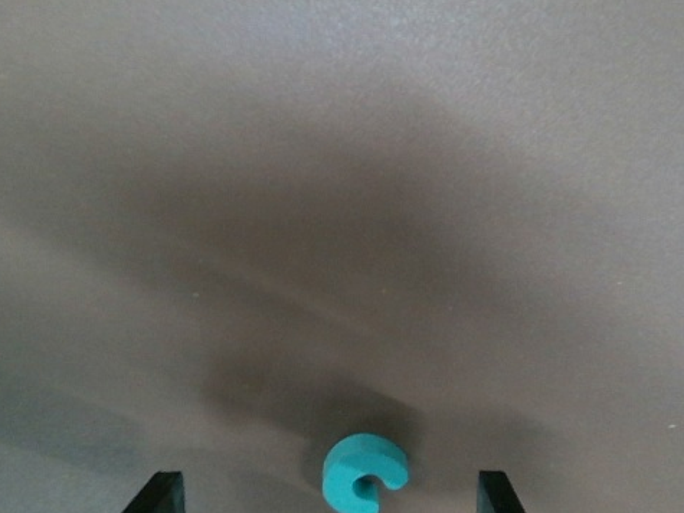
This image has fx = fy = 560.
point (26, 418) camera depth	15.7cm.
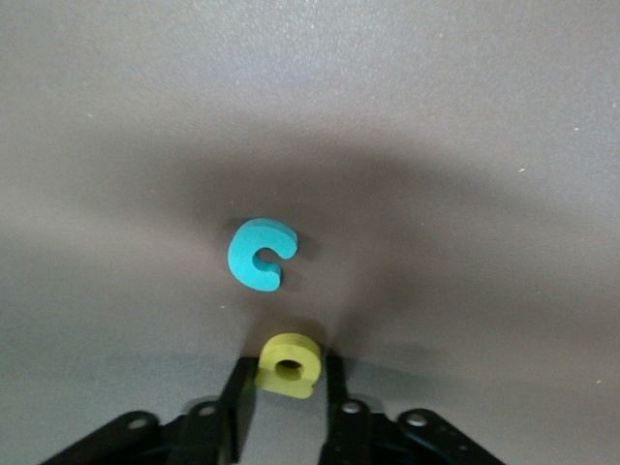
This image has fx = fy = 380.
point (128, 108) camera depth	11.8cm.
